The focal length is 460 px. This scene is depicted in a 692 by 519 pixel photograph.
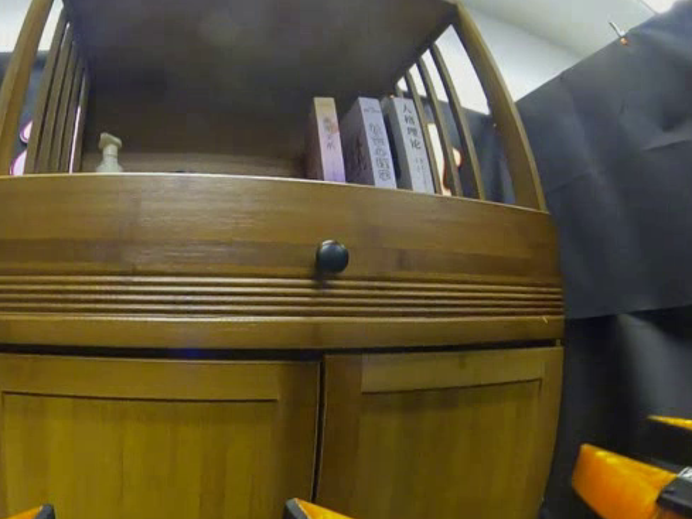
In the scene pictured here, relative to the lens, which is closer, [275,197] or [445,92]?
[275,197]

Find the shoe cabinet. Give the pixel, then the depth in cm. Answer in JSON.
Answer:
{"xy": [258, 392], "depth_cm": 30.6}

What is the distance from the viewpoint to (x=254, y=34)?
0.66 meters

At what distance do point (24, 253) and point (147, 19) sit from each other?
531mm

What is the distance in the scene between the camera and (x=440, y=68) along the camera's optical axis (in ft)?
2.38

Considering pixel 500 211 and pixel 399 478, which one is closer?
pixel 399 478

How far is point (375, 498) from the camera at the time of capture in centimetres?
32.7

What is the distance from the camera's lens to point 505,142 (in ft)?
1.82

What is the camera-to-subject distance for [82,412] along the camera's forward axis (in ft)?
0.84

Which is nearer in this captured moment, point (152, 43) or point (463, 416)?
point (463, 416)

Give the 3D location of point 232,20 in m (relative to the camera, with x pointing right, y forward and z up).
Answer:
(-0.138, 0.617, 0.436)

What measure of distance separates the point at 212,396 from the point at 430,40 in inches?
28.74

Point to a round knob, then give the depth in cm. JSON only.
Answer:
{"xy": [331, 258], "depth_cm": 33.6}

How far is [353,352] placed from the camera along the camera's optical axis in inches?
13.44

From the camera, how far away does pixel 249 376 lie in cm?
30.5

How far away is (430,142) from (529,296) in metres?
0.41

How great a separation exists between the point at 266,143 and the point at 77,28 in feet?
1.36

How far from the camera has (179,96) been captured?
2.555 ft

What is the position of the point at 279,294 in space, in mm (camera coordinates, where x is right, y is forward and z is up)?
(-48, 326, -29)
